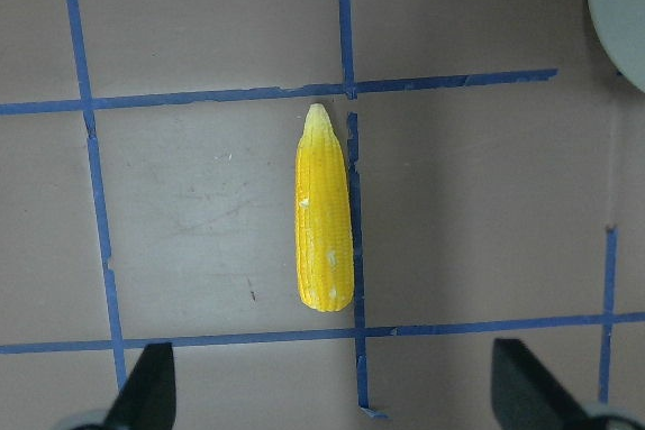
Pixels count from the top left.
camera to the corn distance pls
(in inches) Tell me briefly.
Approximately 17.4 inches.

What's the corn's width? (in inches) Tell me briefly.
Approximately 1.8 inches.

Along its longest axis, how long is the corn? (in inches) Tell me briefly.
It's about 7.1 inches long.

